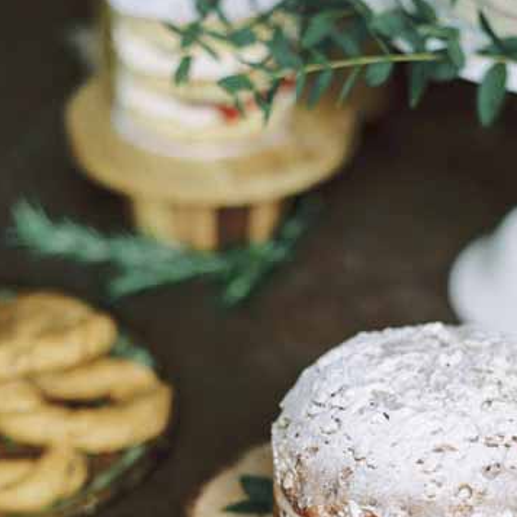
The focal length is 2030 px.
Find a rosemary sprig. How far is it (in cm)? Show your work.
Position in the image: (159, 256)
Opposite edges: (10, 241), (289, 259)
Size in pixels = sqrt((289 - 10)^2 + (259 - 241)^2) = 280 px
Actual size: about 18.6 cm
Depth = focal length * actual size / size in pixels = 2030 * 18.6 / 280 = 134.8 cm
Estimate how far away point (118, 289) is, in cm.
131.8
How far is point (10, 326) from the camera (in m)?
1.183
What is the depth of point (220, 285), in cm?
134.3
